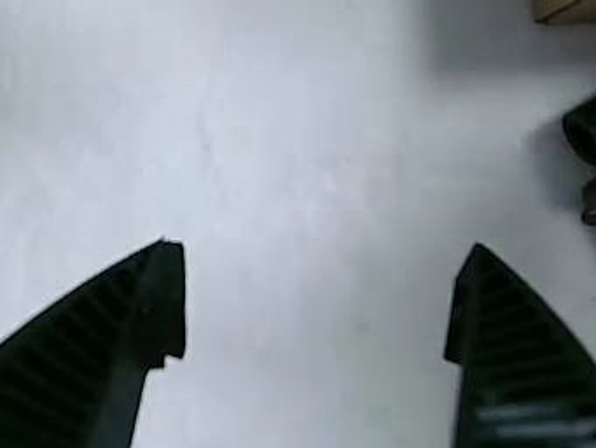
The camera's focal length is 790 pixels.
What is the depth value of the spot at pixel (318, 363) (inches)?
9.2 inches
What's the distance to the spot at pixel (84, 161) from the camera position (inches)?
8.7 inches
i need the depth for the spot at pixel (339, 254)
Use inches.
9.1 inches
